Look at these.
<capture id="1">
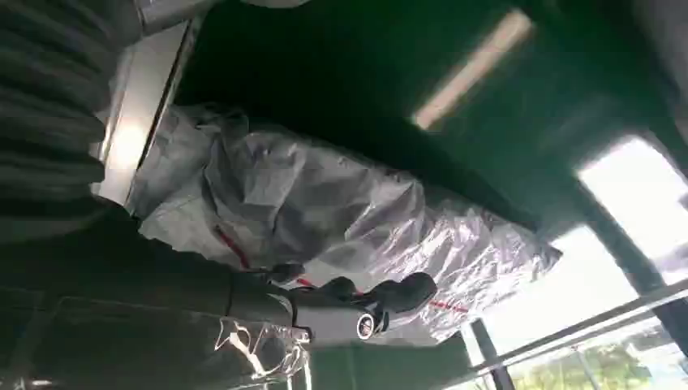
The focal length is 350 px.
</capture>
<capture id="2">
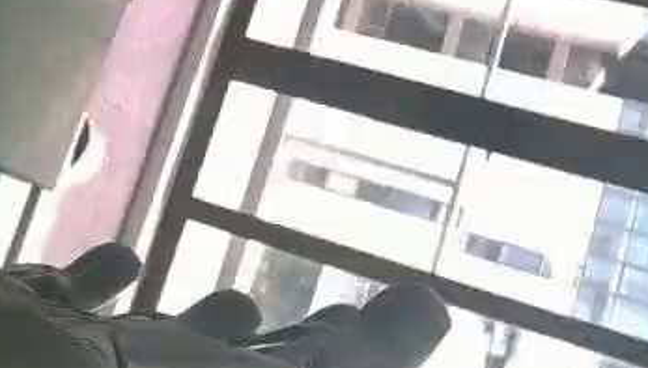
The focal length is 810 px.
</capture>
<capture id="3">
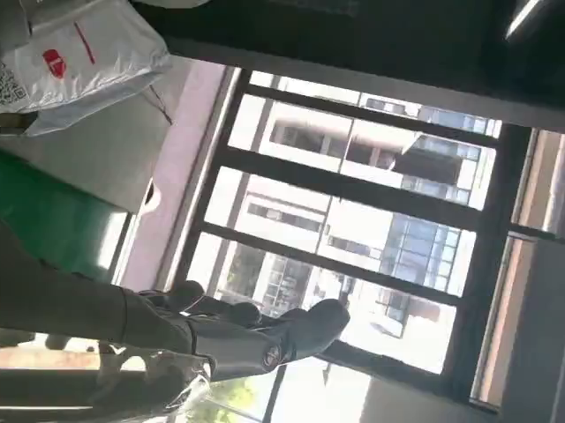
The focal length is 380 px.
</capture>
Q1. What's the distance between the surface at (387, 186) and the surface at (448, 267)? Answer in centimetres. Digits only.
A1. 70.1

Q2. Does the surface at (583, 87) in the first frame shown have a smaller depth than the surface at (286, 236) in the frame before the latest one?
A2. yep

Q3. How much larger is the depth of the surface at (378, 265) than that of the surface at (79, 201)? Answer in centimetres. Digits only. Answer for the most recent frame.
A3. 221.9

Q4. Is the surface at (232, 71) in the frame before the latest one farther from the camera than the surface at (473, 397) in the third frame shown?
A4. yep

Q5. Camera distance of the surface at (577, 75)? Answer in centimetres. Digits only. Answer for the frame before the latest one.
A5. 289.8

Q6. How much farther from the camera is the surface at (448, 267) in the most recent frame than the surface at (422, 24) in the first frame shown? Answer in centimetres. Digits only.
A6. 246.2

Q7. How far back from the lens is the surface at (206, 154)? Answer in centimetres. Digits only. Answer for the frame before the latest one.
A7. 297.8

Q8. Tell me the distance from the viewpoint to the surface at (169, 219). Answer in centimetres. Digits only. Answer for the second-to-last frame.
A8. 293.8

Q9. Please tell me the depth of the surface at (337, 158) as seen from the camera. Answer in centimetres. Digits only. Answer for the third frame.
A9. 302.0

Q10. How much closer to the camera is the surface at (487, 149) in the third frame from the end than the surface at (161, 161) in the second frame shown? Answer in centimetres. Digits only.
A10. 246.7

